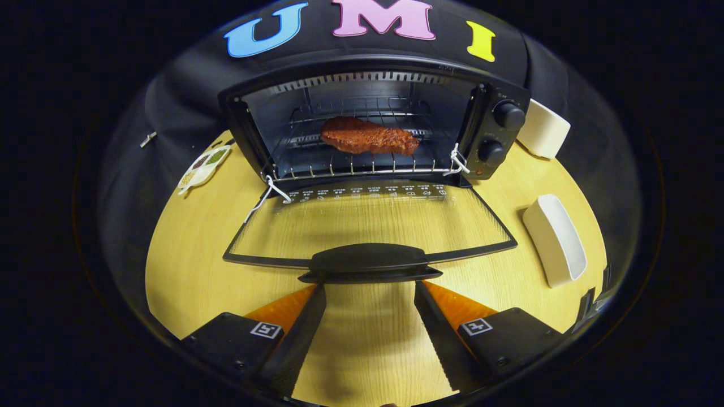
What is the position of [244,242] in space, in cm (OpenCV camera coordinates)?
(-16.1, 4.7, 20.0)

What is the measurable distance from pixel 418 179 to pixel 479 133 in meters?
0.111

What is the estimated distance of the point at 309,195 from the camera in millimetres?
240

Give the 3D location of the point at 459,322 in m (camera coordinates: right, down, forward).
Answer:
(0.050, 0.070, 0.074)

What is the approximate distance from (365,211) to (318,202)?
0.064 m

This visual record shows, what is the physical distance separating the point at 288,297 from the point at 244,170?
0.958 feet

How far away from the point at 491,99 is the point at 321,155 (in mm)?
246

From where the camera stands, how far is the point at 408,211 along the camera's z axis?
0.725ft

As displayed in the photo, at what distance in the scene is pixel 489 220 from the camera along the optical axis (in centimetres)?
20.8

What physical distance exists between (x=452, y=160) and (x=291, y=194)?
21.8 cm

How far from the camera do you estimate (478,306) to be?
0.087 metres

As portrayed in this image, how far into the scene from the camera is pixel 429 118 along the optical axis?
10.13 inches

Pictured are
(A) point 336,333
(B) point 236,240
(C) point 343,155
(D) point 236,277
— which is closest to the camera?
(A) point 336,333

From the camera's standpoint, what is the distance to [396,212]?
0.726 feet

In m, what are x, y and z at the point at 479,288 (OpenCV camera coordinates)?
(0.122, 0.095, 0.157)

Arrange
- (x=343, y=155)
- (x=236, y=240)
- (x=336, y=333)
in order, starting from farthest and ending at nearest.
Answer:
(x=343, y=155)
(x=236, y=240)
(x=336, y=333)

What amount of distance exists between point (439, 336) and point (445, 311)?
0.062ft

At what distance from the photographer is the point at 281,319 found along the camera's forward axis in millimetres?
83

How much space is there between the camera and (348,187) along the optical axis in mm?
244

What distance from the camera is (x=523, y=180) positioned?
259 millimetres

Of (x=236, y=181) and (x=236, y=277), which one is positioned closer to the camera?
(x=236, y=277)

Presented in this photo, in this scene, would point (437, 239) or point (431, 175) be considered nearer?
point (437, 239)

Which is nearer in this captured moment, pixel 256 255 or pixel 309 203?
pixel 256 255
